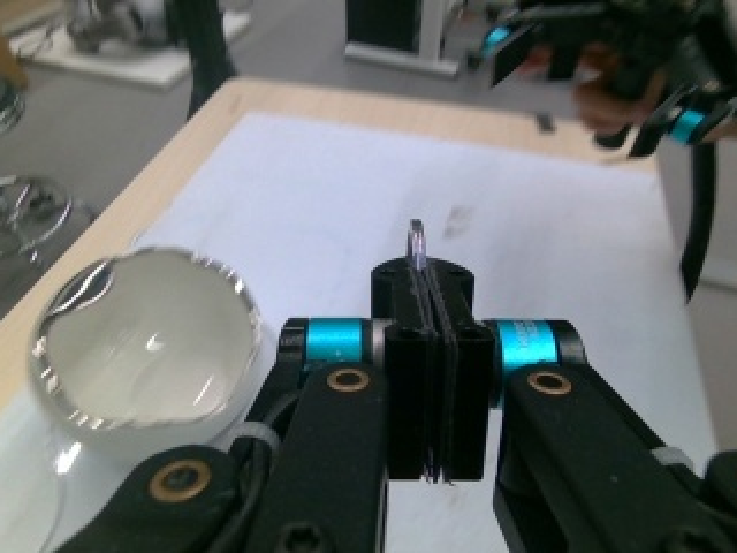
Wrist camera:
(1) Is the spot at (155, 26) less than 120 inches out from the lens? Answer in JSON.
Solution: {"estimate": true}
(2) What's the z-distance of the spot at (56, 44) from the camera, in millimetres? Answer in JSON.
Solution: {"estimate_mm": 2088}
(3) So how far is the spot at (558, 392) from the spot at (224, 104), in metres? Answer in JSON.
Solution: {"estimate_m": 0.702}
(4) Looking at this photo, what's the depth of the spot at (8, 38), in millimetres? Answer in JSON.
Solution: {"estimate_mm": 2129}
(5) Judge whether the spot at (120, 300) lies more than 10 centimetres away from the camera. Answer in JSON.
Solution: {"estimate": true}
